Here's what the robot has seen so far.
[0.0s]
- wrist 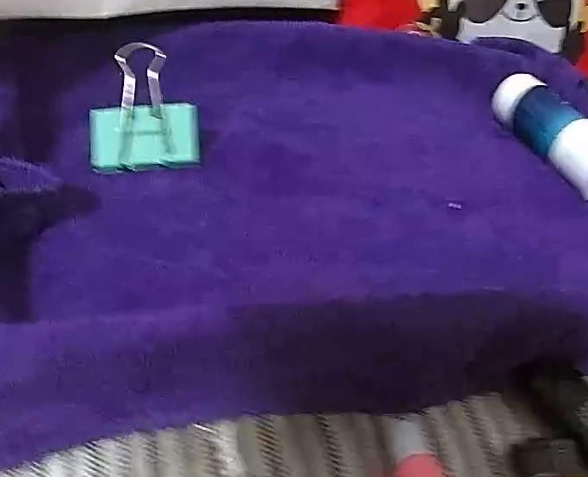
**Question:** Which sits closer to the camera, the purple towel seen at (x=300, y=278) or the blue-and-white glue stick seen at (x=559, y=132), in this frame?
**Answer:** the purple towel

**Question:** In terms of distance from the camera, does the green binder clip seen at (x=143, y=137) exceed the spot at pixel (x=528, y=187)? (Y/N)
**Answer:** N

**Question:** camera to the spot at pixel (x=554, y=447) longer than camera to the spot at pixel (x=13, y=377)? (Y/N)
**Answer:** Y

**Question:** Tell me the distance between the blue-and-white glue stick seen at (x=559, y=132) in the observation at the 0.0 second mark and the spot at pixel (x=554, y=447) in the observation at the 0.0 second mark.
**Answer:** roughly 17.7 cm

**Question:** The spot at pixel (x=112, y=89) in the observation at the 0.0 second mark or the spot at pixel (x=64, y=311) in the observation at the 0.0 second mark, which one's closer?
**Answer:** the spot at pixel (x=64, y=311) in the observation at the 0.0 second mark

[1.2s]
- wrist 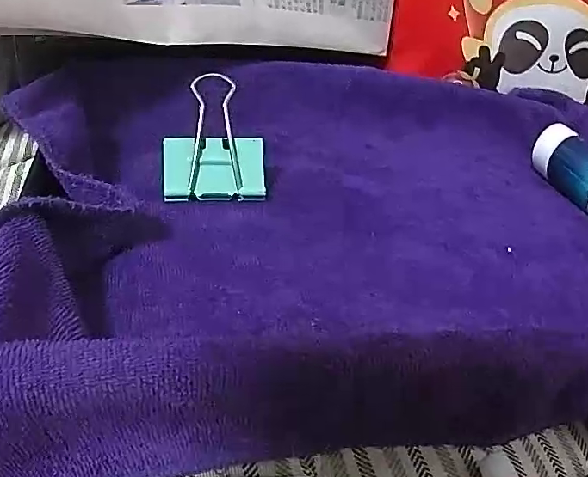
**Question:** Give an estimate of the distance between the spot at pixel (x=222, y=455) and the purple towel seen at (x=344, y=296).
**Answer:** roughly 7.5 cm

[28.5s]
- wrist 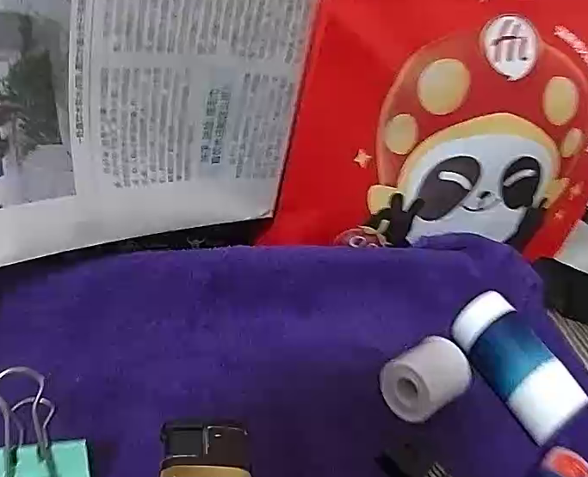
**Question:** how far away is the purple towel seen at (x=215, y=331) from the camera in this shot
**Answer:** roughly 22.7 cm

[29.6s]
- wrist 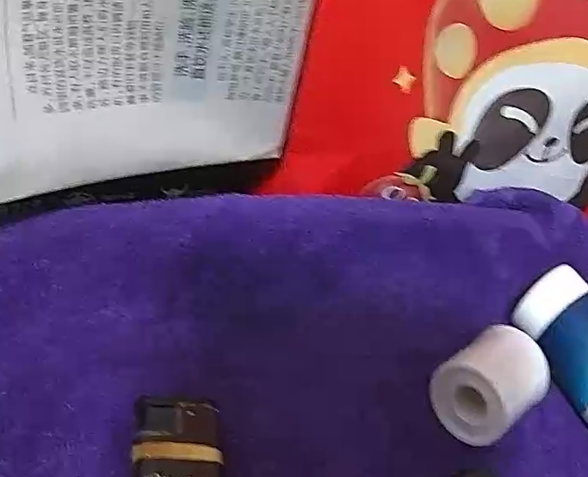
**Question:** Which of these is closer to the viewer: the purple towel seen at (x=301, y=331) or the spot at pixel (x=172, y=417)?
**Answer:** the spot at pixel (x=172, y=417)

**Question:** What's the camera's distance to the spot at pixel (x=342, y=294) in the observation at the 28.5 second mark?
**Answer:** roughly 25.5 cm

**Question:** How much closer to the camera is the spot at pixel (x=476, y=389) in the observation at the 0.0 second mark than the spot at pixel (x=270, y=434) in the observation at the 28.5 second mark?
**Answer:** 4.6 cm

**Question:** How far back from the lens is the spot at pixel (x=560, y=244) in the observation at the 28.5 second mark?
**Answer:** roughly 35.3 cm

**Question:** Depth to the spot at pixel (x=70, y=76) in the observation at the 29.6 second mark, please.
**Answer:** roughly 12.7 cm

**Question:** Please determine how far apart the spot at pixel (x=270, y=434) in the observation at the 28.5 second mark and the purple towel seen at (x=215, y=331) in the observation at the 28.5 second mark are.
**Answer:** roughly 5.4 cm

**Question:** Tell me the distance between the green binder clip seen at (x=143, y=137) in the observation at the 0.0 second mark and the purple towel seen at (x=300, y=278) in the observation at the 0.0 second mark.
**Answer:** roughly 9.0 cm

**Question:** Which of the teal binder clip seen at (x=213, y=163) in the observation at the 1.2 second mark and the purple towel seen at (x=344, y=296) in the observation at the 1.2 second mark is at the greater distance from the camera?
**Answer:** the teal binder clip

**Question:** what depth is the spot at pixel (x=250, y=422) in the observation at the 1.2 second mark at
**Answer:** roughly 11.6 cm

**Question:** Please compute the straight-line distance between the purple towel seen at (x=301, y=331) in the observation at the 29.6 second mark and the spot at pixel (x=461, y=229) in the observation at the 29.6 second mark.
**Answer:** roughly 7.7 cm

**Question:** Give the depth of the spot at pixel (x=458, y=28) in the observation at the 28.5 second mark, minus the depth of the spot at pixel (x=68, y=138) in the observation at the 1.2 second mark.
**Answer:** 3.2 cm

